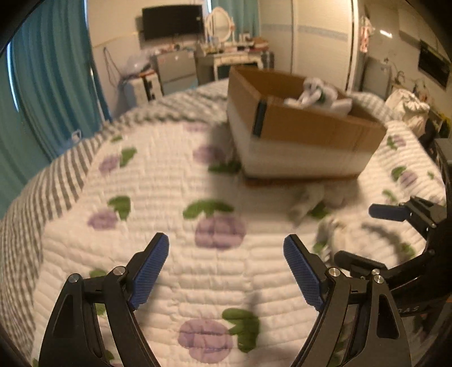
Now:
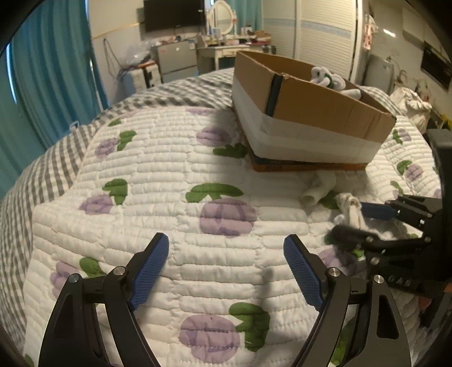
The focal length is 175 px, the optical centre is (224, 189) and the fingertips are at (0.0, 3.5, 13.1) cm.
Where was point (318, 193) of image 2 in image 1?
[306, 206]
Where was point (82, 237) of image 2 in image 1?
[92, 251]
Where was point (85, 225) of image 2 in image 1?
[94, 240]
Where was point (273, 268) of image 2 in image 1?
[260, 277]
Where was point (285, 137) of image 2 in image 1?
[272, 156]
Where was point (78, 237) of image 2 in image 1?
[88, 252]
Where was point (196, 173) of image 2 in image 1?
[192, 190]
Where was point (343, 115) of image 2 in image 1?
[328, 132]
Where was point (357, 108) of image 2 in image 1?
[343, 125]
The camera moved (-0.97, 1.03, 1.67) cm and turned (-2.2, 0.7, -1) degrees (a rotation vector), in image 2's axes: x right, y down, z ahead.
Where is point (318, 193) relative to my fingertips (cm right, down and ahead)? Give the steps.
Same point in image 1: (306, 206)
Lens distortion: too large to triangulate
Estimated depth ≈ 16.8 cm
Right of the camera ≈ 10.1 cm
Down from the camera ≈ 0.4 cm
From the fingertips = (right, down, depth) - fingertips = (10.1, 0.4, 16.8) - (0.0, 3.5, 13.1) = (10.1, -3.1, 3.7) cm
Between the fingers? no
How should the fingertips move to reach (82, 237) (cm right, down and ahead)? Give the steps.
Same point in image 1: (92, 251)
Lens distortion: too large to triangulate
Estimated depth ≈ 11.5 cm
Right of the camera ≈ -12.8 cm
Down from the camera ≈ 4.3 cm
From the fingertips = (right, down, depth) - fingertips = (-12.8, 4.3, 11.5) - (0.0, 3.5, 13.1) = (-12.8, 0.8, -1.6) cm
Between the fingers? no
